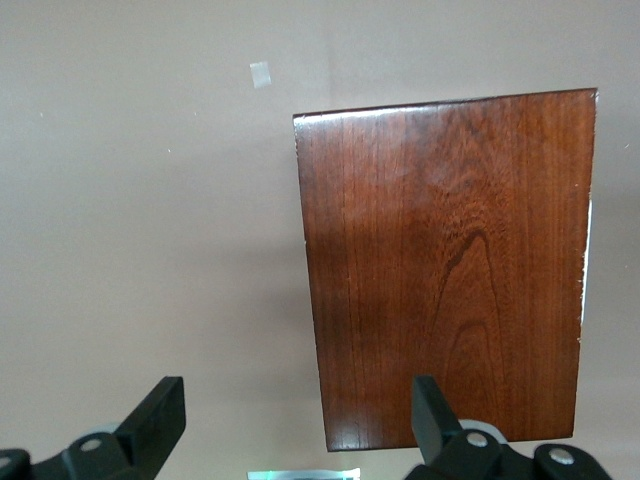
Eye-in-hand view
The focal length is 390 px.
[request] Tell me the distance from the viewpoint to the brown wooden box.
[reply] 35.0 centimeters
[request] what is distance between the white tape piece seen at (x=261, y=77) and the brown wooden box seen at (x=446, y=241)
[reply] 34.0 centimeters
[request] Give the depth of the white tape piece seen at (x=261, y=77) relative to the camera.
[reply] 51.8 centimeters
